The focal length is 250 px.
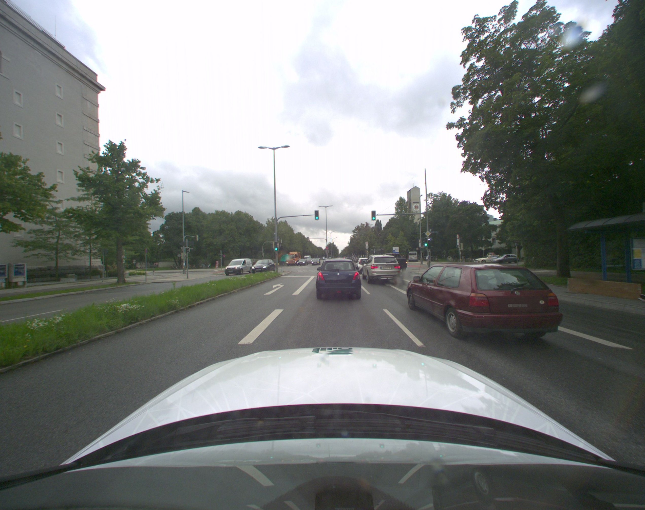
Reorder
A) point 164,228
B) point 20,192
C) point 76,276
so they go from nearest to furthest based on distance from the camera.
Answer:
1. point 20,192
2. point 76,276
3. point 164,228

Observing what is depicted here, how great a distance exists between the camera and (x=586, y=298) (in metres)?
7.47

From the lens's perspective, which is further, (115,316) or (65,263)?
(65,263)

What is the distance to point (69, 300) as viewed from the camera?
38.7ft

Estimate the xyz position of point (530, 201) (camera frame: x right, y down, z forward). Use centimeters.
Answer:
(1370, -345, 1581)

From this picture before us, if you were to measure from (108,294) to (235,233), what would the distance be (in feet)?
160

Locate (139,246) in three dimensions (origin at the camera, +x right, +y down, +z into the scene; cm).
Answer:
(-4640, -205, 6377)

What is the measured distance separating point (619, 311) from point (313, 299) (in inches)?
341

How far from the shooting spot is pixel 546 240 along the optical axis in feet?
60.9

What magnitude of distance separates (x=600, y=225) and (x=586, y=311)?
3.50m

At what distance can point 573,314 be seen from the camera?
600 cm

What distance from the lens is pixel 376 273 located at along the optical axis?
13.4 m

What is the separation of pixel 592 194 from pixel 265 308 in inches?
949

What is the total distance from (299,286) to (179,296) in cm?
645

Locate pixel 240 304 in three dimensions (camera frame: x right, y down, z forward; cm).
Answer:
(-275, 164, 838)

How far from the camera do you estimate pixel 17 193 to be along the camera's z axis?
39.7 feet

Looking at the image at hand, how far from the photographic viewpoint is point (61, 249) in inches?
804

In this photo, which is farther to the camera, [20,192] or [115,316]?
[20,192]

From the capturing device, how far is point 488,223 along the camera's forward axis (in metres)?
50.8

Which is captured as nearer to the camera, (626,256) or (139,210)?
(626,256)

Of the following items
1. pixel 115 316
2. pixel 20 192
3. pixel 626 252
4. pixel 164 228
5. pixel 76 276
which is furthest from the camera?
pixel 164 228

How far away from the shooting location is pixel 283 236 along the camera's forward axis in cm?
6576

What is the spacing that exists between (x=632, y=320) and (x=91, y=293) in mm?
23113
